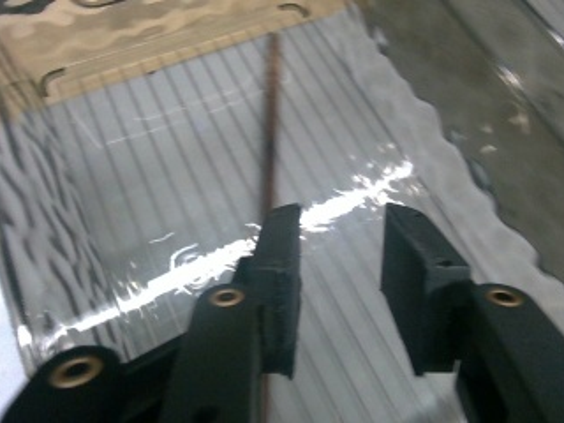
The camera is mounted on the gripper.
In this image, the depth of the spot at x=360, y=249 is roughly 0.174 metres.
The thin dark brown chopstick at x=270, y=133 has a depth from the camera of 0.194 metres.
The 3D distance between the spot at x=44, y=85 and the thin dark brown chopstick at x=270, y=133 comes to 0.114 metres.
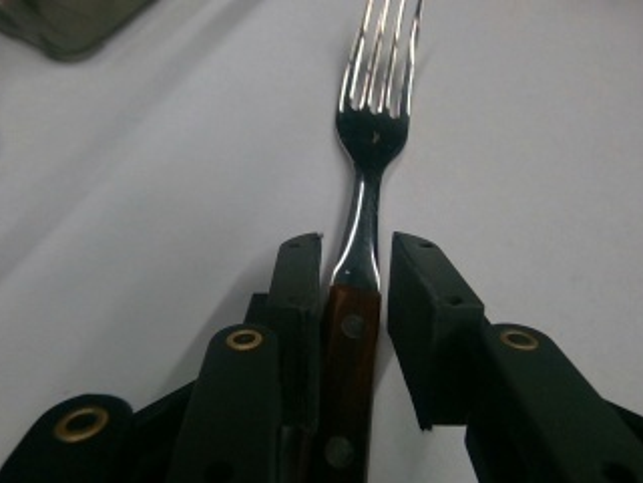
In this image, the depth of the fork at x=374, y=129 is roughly 0.140 metres.
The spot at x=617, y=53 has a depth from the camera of 0.181 metres.
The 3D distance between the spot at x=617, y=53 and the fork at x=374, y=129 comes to 0.121 metres.
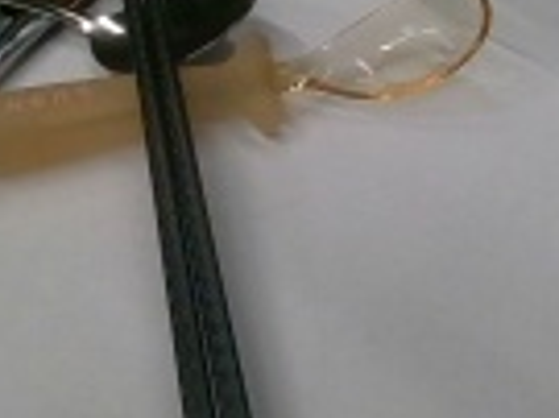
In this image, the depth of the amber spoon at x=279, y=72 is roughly 0.214 metres.
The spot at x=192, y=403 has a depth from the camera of 0.151 metres.
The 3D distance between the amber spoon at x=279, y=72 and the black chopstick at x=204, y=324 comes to 0.077 metres.
